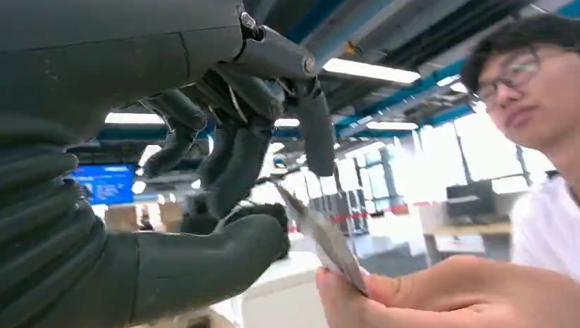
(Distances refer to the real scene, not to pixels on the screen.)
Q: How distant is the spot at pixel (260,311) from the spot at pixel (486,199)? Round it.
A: I'd say 233 cm.
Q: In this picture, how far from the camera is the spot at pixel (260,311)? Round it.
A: I'd estimate 40 cm.
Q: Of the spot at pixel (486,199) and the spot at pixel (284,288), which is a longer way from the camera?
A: The spot at pixel (486,199) is deeper.
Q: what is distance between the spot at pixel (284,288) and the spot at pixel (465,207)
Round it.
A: Straight line: 234 cm.
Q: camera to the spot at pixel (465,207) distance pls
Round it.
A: Maybe 231 cm.
